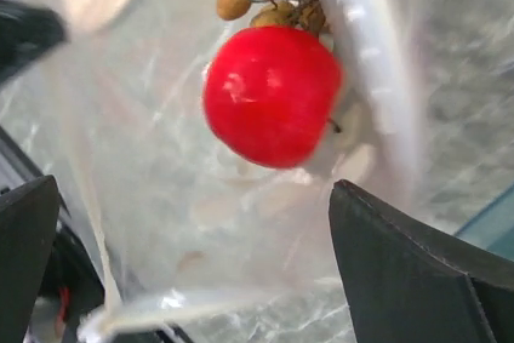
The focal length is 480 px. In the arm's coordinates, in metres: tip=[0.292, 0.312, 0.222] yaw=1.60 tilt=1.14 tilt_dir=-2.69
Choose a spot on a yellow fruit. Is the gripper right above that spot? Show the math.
Yellow fruit: pixel (234, 4)
Going straight down, the gripper lands at: (416, 185)
Error right in the image ≈ -0.096 m
Error up in the image ≈ 0.125 m
Image right, in the arm's axes = (cos(yaw), sin(yaw)) = (cos(1.60), sin(1.60)) = (-0.029, 1.000)
Image up, in the arm's axes = (-sin(yaw), cos(yaw)) = (-1.000, -0.029)
Move = error right · image right + error up · image up = -0.096 · (-0.029, 1.000) + 0.125 · (-1.000, -0.029) = (-0.122, -0.100) m
Goal = tip + move = (0.292, 0.312) + (-0.122, -0.100) = (0.170, 0.212) m
Distance to move = √((-0.122)² + (-0.100)²) = 0.158 m
Lined up (within 0.02 m)? 0.158 ≥ 0.02, so no
